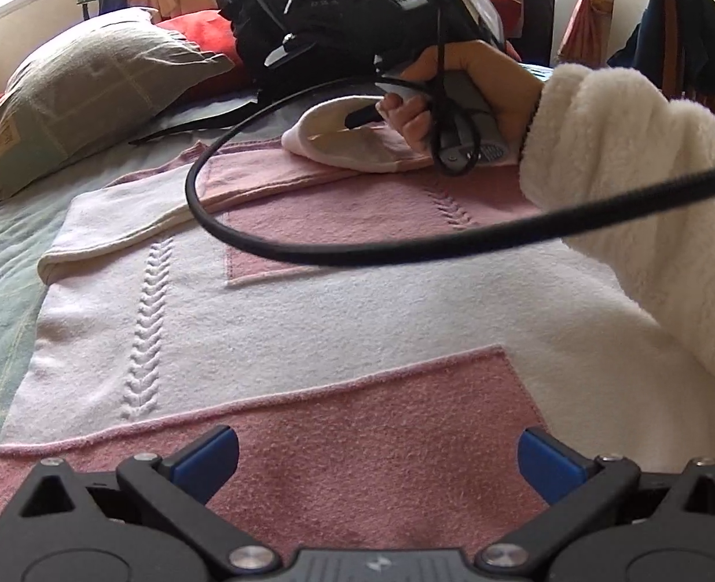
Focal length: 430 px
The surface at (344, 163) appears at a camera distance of 14.8 inches.
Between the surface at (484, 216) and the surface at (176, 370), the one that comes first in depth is the surface at (176, 370).
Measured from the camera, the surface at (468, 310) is 9.7 inches away.
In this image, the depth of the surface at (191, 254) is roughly 11.9 inches.
